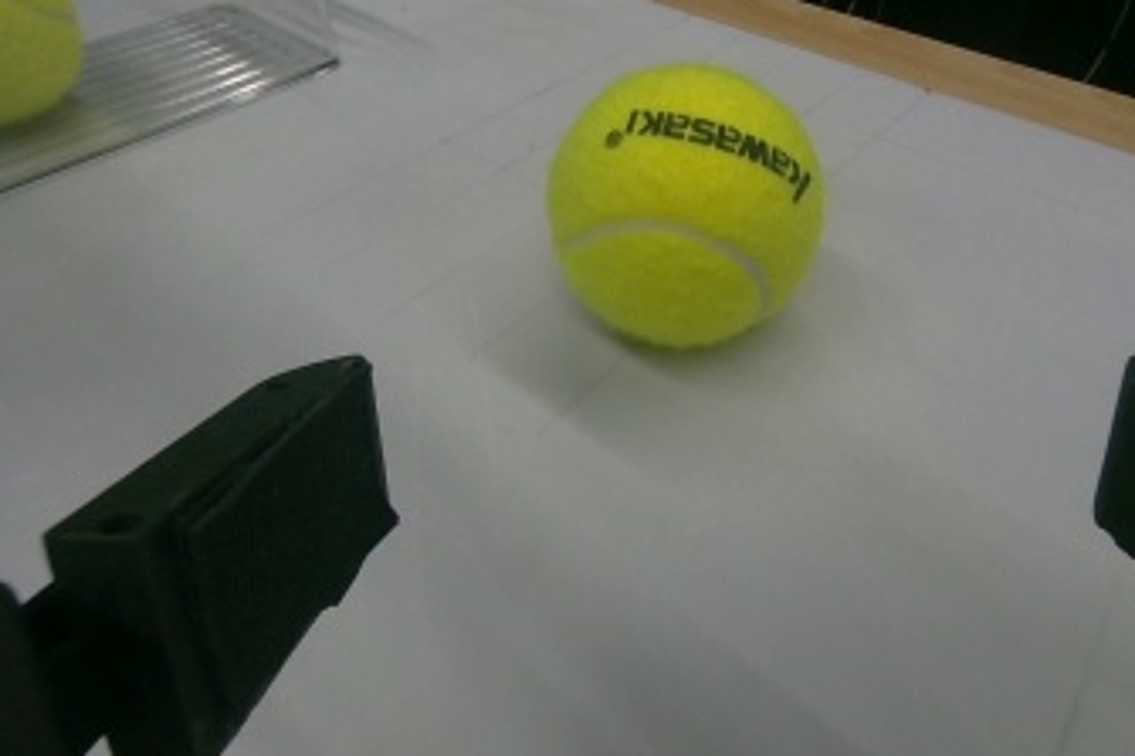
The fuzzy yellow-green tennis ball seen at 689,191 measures 6.0 centimeters across.
